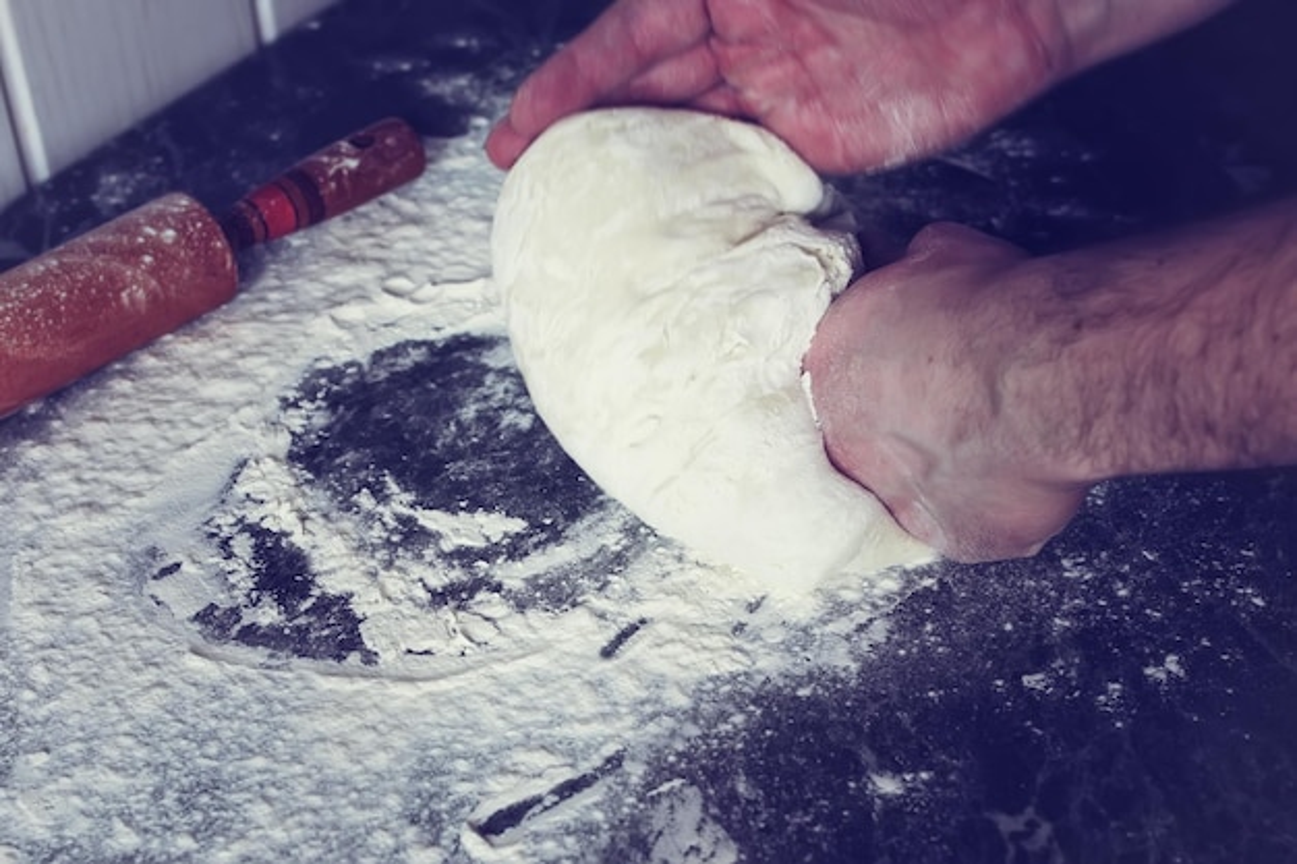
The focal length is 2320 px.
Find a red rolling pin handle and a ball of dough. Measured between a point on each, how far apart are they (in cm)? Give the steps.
Red rolling pin handle: at (328, 183), depth ≈ 100.2 cm
Ball of dough: at (686, 336), depth ≈ 84.9 cm
Gap across the image ≈ 16.8 cm
Depth gap = 100.2 - 84.9 = 15.3 cm
Total distance = √(gap across the image² + depth gap²) = √(16.8² + 15.3²) = 22.7 cm
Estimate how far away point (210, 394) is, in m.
0.94
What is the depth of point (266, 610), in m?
0.87
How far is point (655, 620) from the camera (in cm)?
86.3
